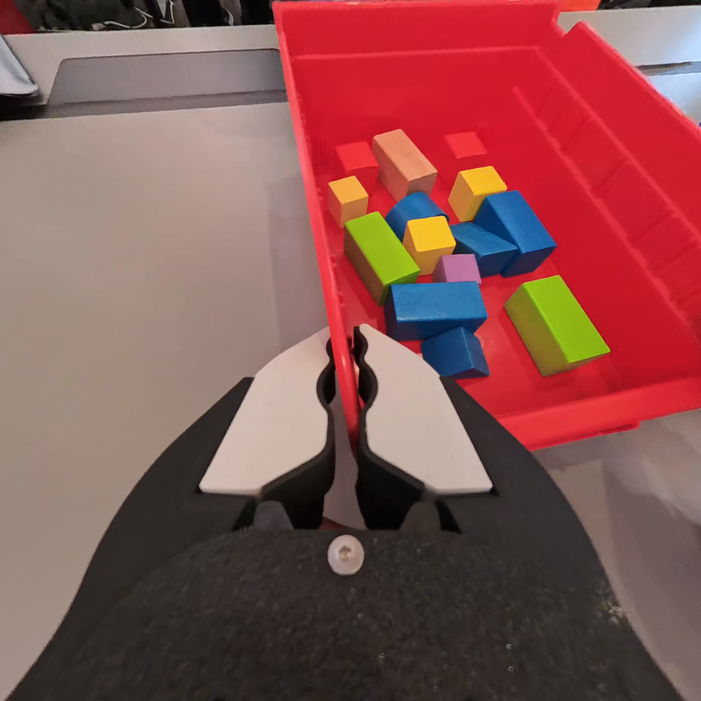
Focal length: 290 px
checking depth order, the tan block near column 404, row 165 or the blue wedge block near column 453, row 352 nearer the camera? The blue wedge block
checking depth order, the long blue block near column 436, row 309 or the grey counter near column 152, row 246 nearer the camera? The long blue block
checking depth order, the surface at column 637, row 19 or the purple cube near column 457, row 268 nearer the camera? The purple cube near column 457, row 268
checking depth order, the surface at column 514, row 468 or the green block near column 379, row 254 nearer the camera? The surface at column 514, row 468
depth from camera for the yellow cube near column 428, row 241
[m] 0.212m
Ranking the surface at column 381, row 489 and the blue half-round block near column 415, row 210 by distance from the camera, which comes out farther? The blue half-round block near column 415, row 210
